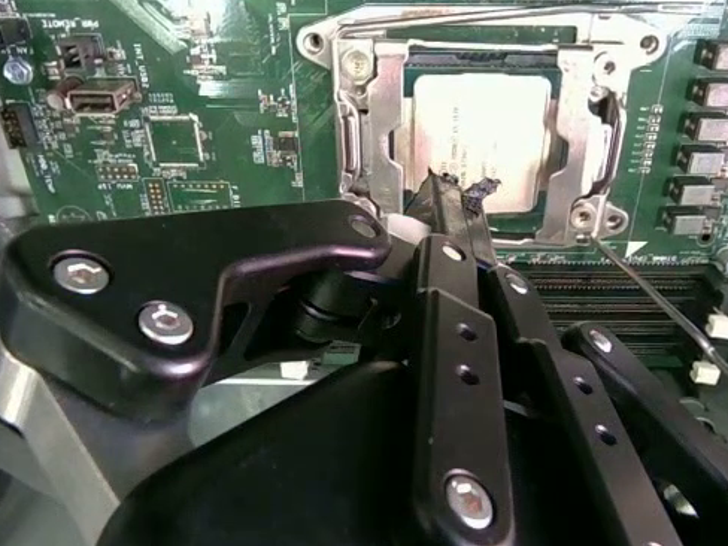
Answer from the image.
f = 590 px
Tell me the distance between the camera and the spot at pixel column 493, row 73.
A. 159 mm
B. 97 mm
A
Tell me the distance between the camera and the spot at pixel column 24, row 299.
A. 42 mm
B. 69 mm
B
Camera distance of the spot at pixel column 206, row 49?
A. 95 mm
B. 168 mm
B
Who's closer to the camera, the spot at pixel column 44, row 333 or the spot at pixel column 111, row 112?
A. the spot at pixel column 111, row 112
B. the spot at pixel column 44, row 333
B
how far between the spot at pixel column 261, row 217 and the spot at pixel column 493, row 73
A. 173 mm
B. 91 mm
B
